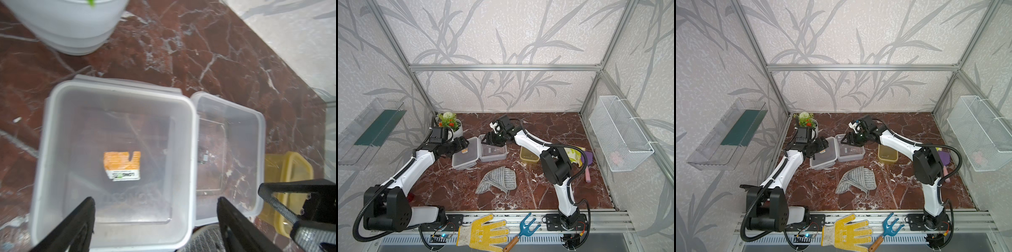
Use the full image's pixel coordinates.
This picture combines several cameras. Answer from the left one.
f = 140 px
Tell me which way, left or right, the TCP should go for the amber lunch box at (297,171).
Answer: Right
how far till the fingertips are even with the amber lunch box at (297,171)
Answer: 0.189 m
